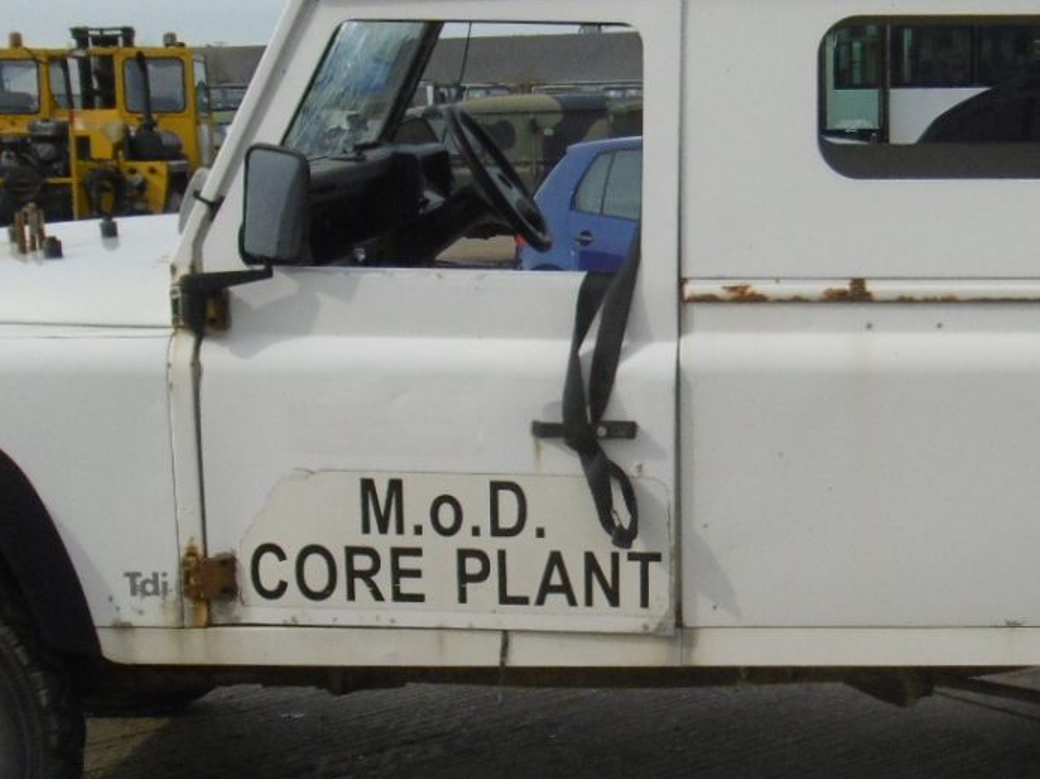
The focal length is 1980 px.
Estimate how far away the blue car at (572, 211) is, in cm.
405.1
